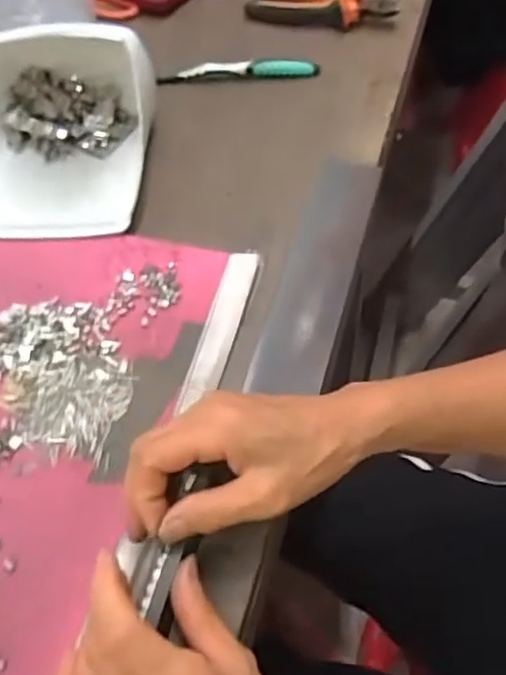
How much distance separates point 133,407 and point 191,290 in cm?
9.7

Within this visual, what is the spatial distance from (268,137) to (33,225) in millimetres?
226

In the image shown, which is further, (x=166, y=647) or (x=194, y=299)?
(x=194, y=299)

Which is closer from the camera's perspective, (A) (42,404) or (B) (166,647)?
(B) (166,647)

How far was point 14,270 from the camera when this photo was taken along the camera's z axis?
48.8 cm

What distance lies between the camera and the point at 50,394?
1.408ft

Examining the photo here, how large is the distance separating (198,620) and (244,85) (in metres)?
0.47

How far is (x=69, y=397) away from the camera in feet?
1.40

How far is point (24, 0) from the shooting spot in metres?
0.65

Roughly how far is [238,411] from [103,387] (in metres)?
0.13

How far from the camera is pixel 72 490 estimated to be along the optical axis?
398 millimetres

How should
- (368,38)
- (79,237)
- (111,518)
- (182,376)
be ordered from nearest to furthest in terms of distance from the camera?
(111,518) < (182,376) < (79,237) < (368,38)

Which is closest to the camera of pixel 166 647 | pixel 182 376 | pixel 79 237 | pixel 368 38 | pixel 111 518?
pixel 166 647

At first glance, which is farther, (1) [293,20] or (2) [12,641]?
(1) [293,20]

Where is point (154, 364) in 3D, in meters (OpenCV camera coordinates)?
(-0.065, 0.017, 0.440)

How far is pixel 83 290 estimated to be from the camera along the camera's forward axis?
0.47 metres

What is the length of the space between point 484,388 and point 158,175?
35.1 centimetres

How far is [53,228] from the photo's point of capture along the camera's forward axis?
511 millimetres

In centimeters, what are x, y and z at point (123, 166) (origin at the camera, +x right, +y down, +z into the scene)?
(-10.7, -14.1, 54.3)

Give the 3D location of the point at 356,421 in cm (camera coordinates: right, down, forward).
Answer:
(5.5, 4.4, 35.6)

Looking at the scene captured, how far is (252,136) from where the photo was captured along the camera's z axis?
1.987ft

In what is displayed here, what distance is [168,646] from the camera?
0.30m

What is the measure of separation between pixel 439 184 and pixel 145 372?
118.1 centimetres
